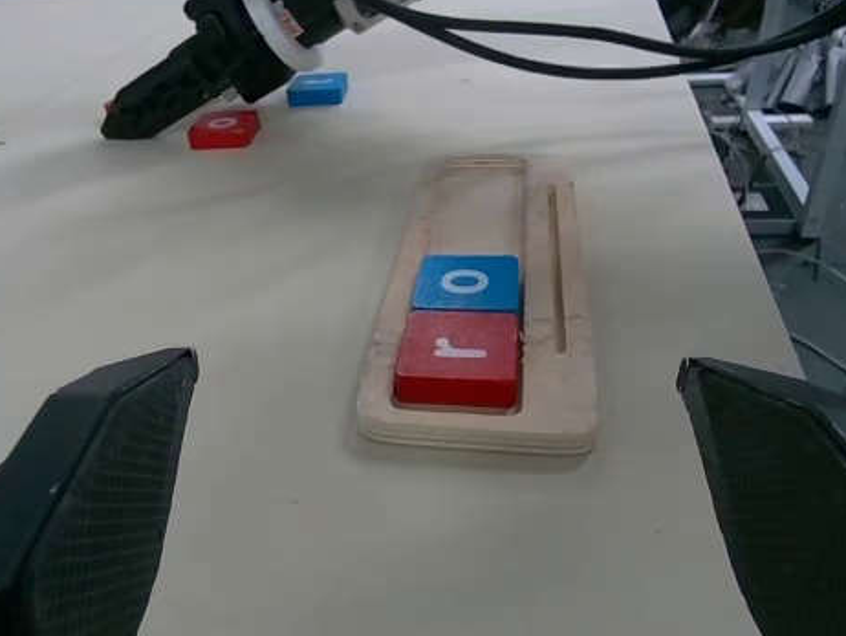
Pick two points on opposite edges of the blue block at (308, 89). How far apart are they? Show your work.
Real size ~ 3.3 cm
Endpoints: (286, 89), (347, 89)
Size in the image = 347 - 286 = 61 px
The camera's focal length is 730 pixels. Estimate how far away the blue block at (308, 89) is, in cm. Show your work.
Distance = focal length * real size / size in the image = 730 * 3.3 / 61 = 39.5 cm
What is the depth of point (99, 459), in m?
0.068
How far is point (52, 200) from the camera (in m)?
0.322
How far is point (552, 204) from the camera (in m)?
0.264
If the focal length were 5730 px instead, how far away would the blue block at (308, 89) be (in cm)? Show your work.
Distance = focal length * real size / size in the image = 5730 * 3.3 / 61 = 310.0 cm
